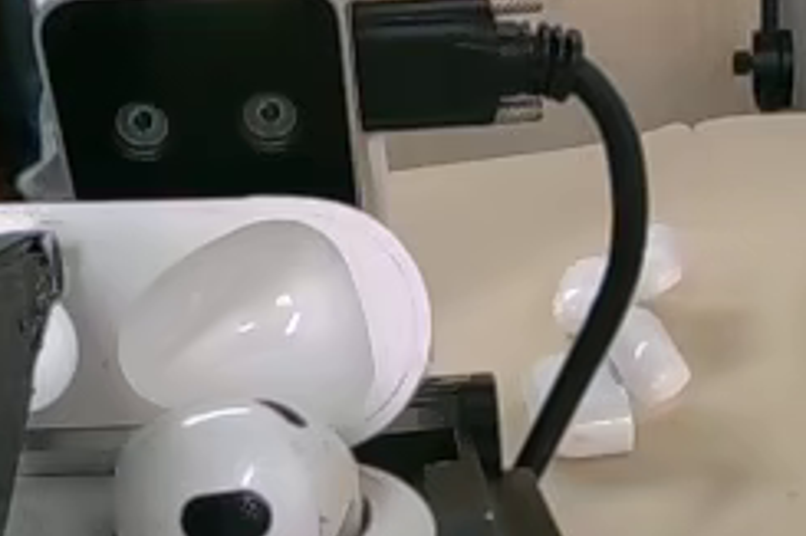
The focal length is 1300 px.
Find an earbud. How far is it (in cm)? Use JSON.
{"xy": [231, 494], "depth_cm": 10.8}
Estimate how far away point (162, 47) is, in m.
0.168
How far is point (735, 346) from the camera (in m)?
0.478
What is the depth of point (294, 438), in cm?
11.6
